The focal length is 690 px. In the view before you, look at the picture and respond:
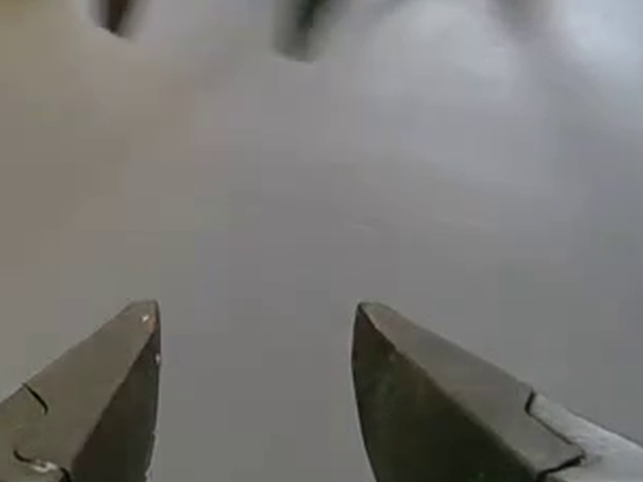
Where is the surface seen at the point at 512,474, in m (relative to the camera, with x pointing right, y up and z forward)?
(0.017, -0.021, 0.067)

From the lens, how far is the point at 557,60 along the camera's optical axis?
0.444 metres

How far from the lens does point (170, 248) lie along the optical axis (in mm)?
306

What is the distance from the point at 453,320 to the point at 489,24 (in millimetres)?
230

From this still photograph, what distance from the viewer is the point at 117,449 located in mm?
69

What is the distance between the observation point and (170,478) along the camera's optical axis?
0.245 m

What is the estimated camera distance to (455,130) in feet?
1.275

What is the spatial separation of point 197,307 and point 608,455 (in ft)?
0.779

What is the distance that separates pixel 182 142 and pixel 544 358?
19.5 cm

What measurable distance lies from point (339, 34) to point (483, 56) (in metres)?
0.088

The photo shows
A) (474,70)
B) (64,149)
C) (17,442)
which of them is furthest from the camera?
(474,70)

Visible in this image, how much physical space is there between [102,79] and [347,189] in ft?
0.488

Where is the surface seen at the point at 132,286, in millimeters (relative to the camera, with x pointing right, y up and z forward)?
(-83, -20, 290)

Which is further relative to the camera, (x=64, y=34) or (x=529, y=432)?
(x=64, y=34)

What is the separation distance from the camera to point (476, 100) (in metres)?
0.407

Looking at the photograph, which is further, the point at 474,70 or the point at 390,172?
the point at 474,70

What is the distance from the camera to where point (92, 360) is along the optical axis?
7.7cm

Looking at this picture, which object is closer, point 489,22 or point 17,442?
point 17,442

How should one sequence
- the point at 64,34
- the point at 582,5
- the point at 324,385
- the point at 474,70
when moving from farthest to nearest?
the point at 582,5
the point at 474,70
the point at 64,34
the point at 324,385

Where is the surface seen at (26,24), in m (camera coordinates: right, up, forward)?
(-0.176, 0.130, 0.381)

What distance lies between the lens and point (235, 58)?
394 mm

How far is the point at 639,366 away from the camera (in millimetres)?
317

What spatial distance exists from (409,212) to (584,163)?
109 mm
